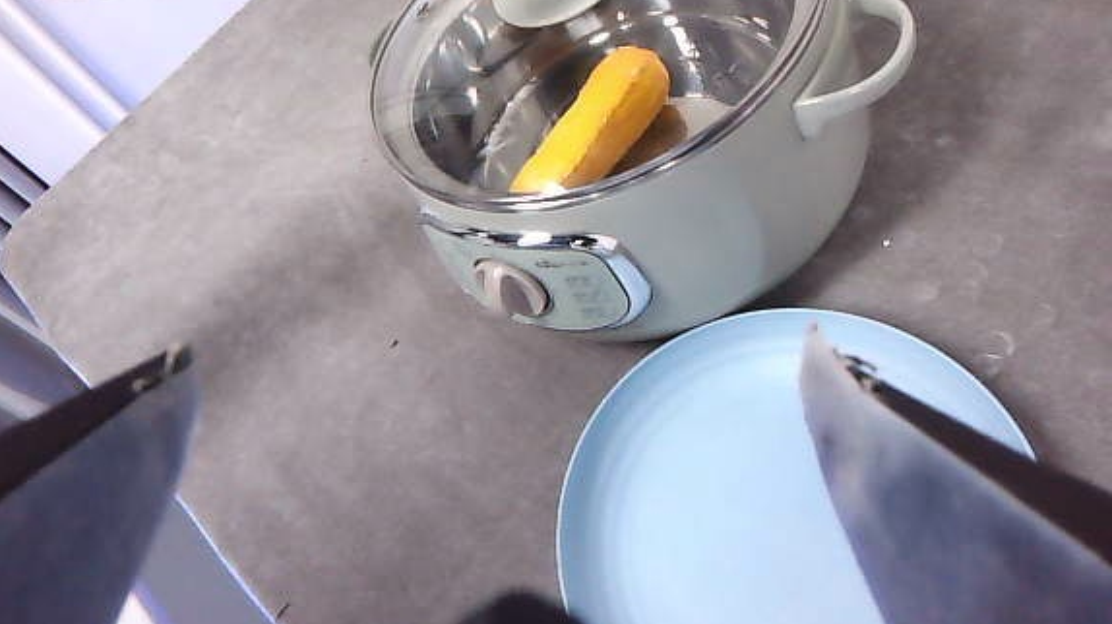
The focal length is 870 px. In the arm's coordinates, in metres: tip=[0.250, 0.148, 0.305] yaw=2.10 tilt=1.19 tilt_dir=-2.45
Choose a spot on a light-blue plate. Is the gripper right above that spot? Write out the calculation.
Light-blue plate: at (725, 497)
Going straight down, the gripper lands: below the picture
Gap right in the picture ≈ 0.002 m
Gap up in the picture ≈ 0.110 m
Picture right, in the arm's axes = (cos(yaw), sin(yaw)) = (cos(2.10), sin(2.10)) = (-0.505, 0.863)
Picture up, in the arm's axes = (-sin(yaw), cos(yaw)) = (-0.863, -0.505)
Move = gap right · picture right + gap up · picture up = 0.002 · (-0.505, 0.863) + 0.110 · (-0.863, -0.505) = (-0.096, -0.054) m
New position = tip + move = (0.250, 0.148) + (-0.096, -0.054) = (0.154, 0.094) m
Length of the move = √((-0.096)² + (-0.054)²) = 0.110 m
Lined up (within 0.02 m)? 0.110 ≥ 0.02, so no
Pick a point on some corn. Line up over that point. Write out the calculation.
Corn: at (593, 119)
Going straight down, the gripper lands: below the picture
Gap right in the picture ≈ -0.023 m
Gap up in the picture ≈ 0.288 m
Picture right, in the arm's axes = (cos(yaw), sin(yaw)) = (cos(2.10), sin(2.10)) = (-0.505, 0.863)
Picture up, in the arm's axes = (-sin(yaw), cos(yaw)) = (-0.863, -0.505)
Move = gap right · picture right + gap up · picture up = -0.023 · (-0.505, 0.863) + 0.288 · (-0.863, -0.505) = (-0.237, -0.165) m
New position = tip + move = (0.250, 0.148) + (-0.237, -0.165) = (0.013, -0.017) m
Length of the move = √((-0.237)² + (-0.165)²) = 0.289 m
Lined up before the move (within 0.02 m)? 0.289 ≥ 0.02, so no
